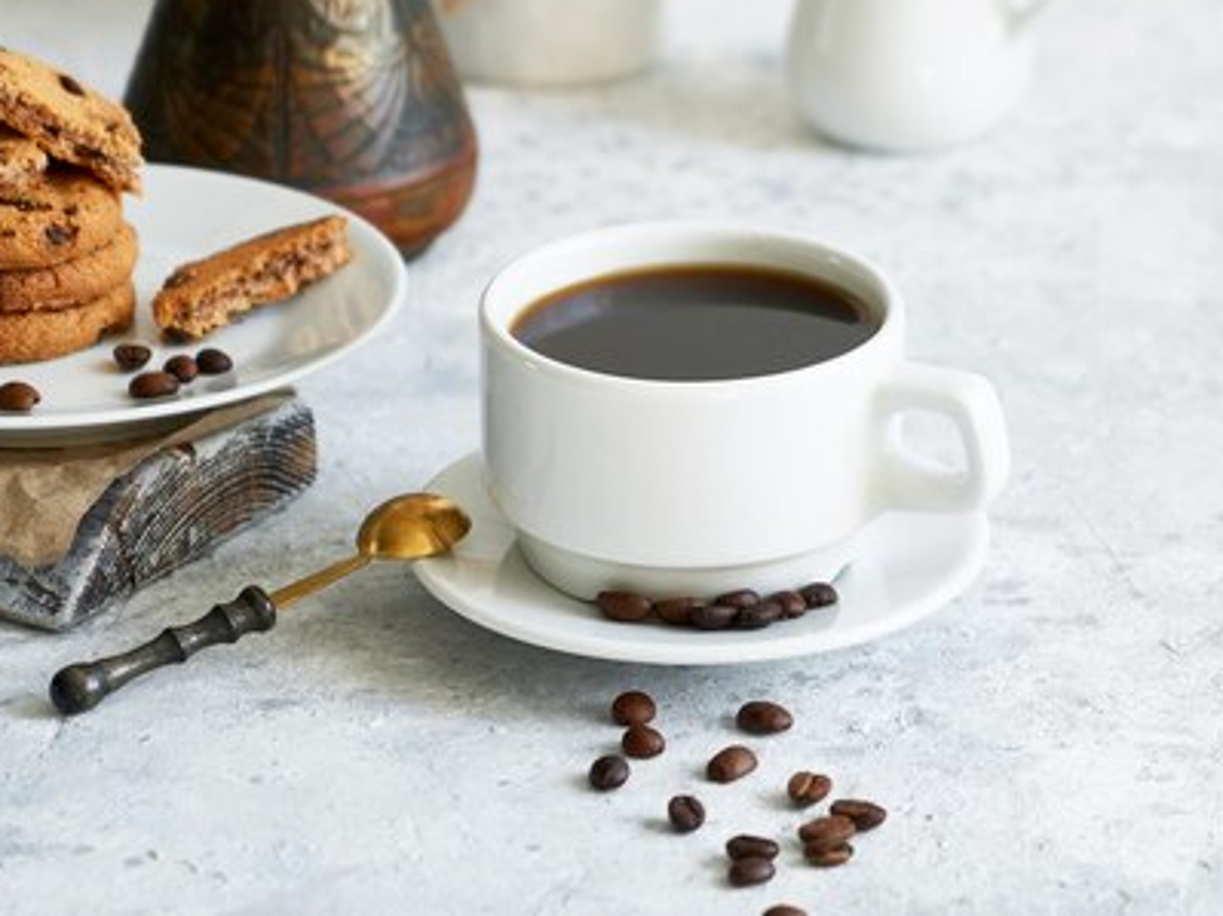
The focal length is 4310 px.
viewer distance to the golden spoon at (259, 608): 35.6 inches
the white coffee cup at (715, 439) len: 4.2 inches
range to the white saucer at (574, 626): 35.0 inches
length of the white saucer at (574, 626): 4.6 inches
